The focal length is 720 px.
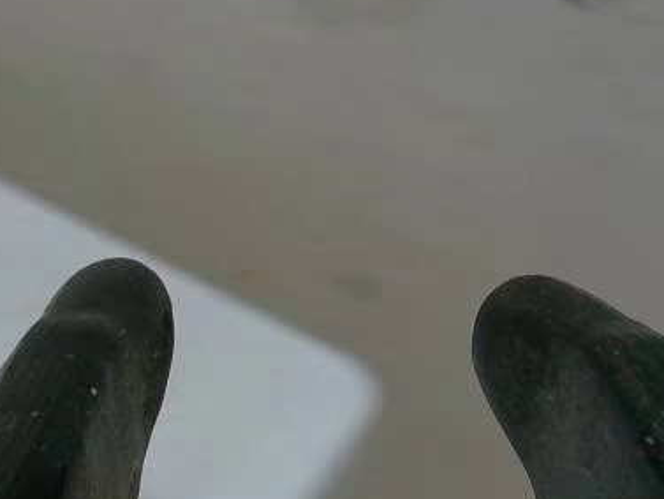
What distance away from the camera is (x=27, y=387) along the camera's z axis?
2.53 inches

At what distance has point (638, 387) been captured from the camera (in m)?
0.071

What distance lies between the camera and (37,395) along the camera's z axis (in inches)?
2.49

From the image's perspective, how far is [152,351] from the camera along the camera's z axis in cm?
8.8

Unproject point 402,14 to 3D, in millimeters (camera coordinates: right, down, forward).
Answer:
(34, -115, 356)

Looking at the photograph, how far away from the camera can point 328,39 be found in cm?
37.6

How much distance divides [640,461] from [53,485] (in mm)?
51

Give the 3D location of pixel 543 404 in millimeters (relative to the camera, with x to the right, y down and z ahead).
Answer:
(25, 18, 87)

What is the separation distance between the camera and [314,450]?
0.272m

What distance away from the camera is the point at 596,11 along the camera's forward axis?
1.058 feet

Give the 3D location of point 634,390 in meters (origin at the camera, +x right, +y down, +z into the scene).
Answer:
(0.028, 0.013, 0.070)

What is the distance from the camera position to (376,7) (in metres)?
0.360

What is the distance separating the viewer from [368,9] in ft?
1.186
